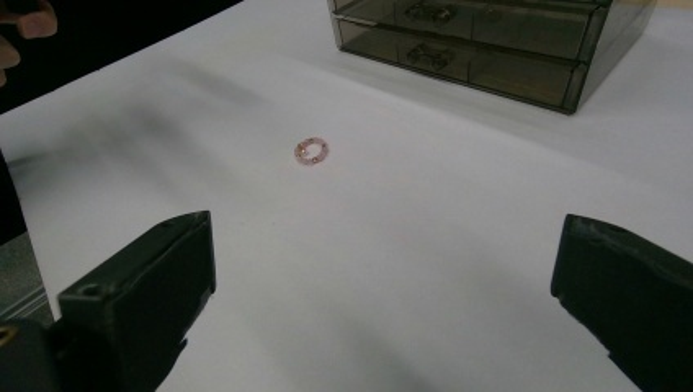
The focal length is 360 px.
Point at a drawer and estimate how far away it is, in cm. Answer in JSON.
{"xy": [540, 79], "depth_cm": 23.9}
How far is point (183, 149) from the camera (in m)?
0.313
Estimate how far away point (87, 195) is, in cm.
30.1
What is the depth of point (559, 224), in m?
0.187
